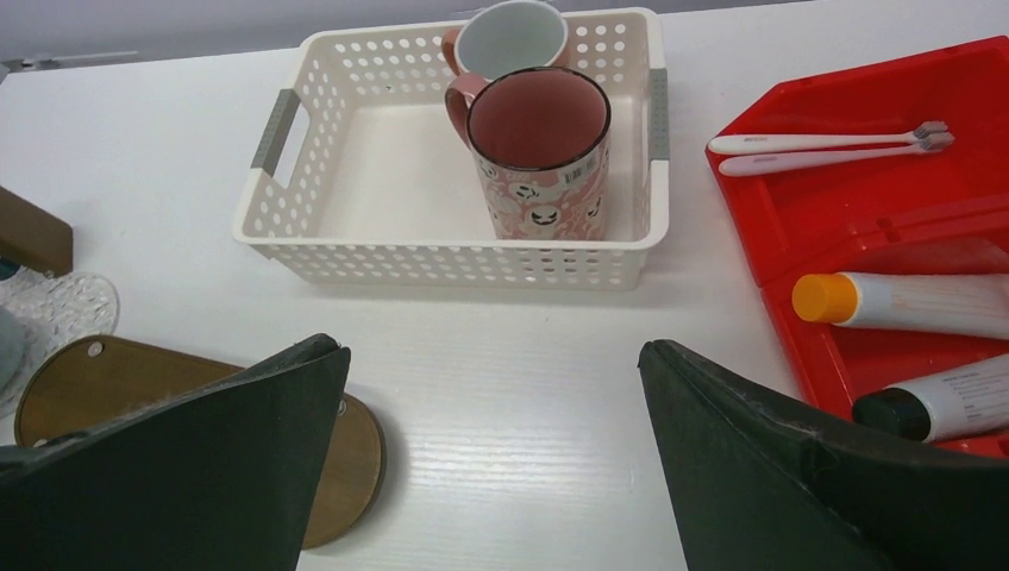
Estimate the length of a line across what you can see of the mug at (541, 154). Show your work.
Actual size: about 7.9 cm
Endpoints: (472, 154), (608, 154)
Apparent size = 608 - 472 = 136 px
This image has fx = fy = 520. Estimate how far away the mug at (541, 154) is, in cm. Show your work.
Distance from the camera = focal length * actual size / apparent size = 520 * 7.9 / 136 = 30.2 cm
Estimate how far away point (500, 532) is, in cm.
32.1
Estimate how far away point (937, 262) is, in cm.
30.0
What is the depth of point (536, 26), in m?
0.367
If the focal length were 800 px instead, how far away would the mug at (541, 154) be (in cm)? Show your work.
Distance from the camera = focal length * actual size / apparent size = 800 * 7.9 / 136 = 46.5 cm
